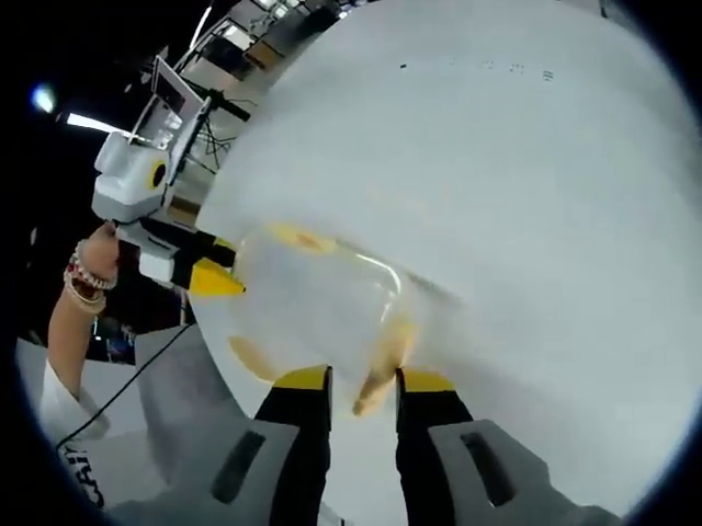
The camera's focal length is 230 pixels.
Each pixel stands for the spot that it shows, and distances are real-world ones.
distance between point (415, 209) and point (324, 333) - 5.9 inches.
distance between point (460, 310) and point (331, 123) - 12.0 inches.
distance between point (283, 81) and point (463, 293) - 28.2 inches.
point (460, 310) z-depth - 6.5 inches.
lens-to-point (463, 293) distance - 6.6 inches.
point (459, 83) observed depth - 7.8 inches.
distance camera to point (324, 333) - 8.9 inches.
